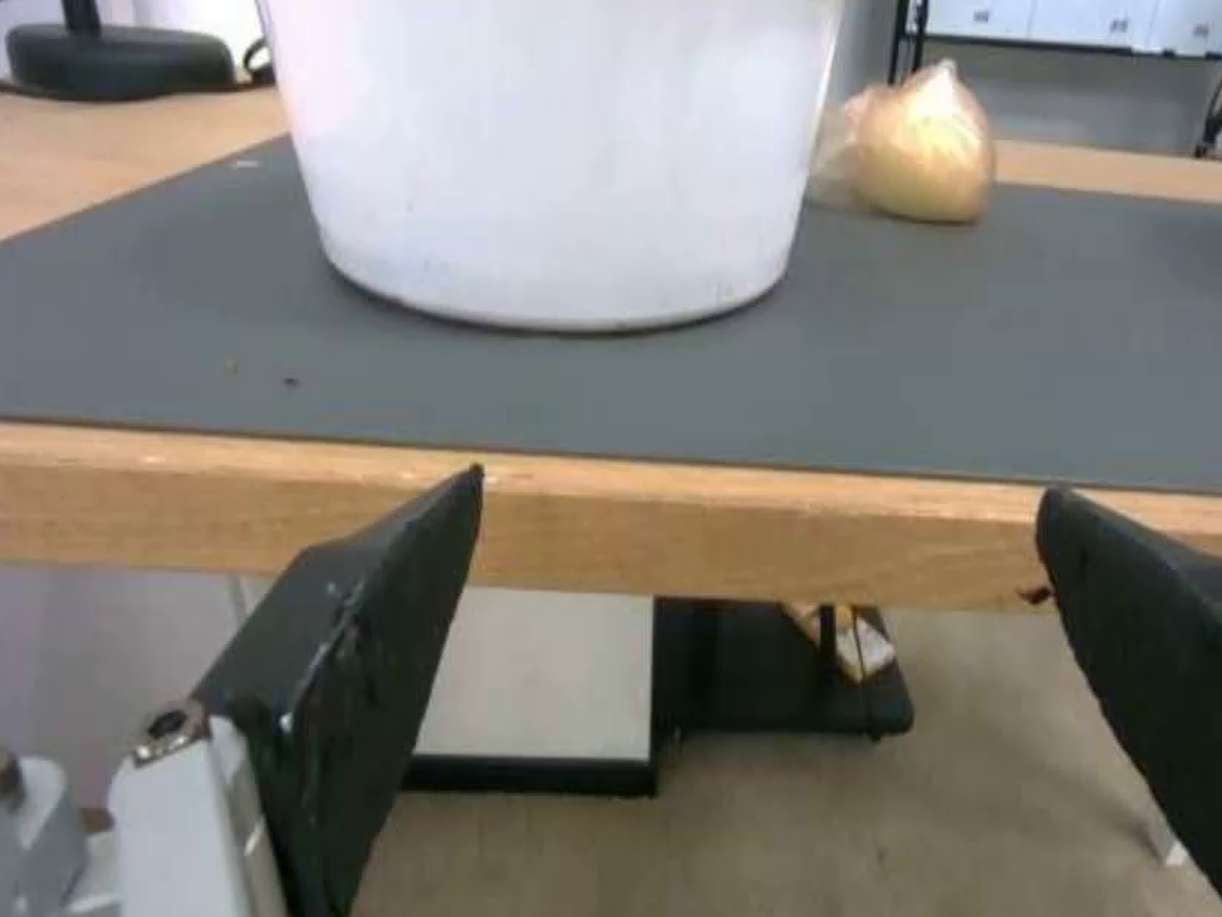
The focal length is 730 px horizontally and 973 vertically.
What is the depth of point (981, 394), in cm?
23.5
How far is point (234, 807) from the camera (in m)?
0.069
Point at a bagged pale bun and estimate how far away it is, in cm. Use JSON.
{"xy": [920, 145], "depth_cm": 38.9}
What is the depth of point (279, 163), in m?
0.398
